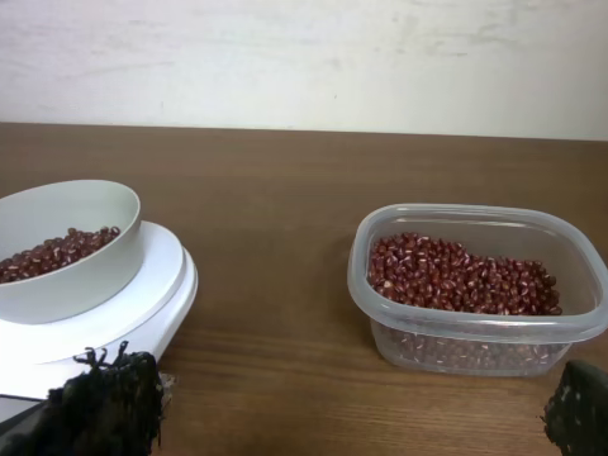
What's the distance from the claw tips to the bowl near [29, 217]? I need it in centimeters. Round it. ~33 cm
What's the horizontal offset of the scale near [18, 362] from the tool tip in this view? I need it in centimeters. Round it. Left: 22 cm
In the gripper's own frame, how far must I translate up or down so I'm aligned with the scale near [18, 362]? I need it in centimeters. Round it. Down: 11 cm
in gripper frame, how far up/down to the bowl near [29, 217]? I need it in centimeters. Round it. Down: 5 cm
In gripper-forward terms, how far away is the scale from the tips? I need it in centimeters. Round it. ~12 cm
